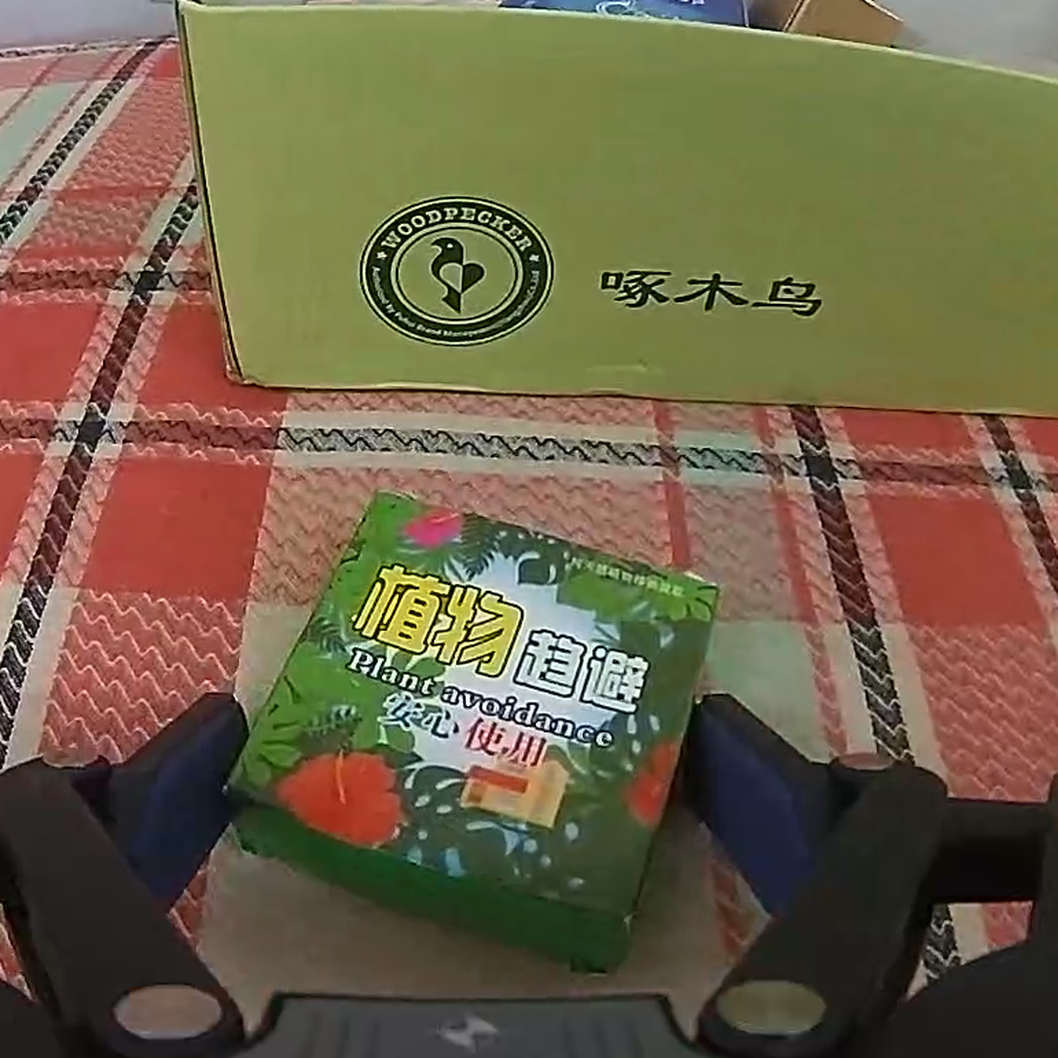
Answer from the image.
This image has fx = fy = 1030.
**Question:** open gripper how much for the small green box at column 462, row 748? I need it in m. Roughly is fine.
**Answer:** 0.06

**Question:** Which sits further from the lens, the small green box at column 462, row 748 or the big light green box at column 1018, row 239?
**Answer:** big light green box

